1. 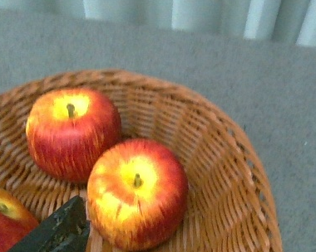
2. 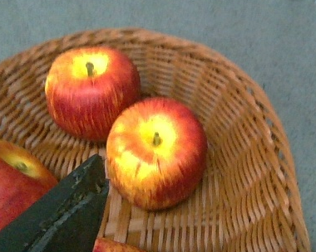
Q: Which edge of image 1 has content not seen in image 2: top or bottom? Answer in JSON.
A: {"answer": "top"}
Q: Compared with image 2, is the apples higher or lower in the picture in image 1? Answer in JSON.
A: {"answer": "lower"}
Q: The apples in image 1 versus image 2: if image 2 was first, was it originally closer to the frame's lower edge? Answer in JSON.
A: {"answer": "no"}
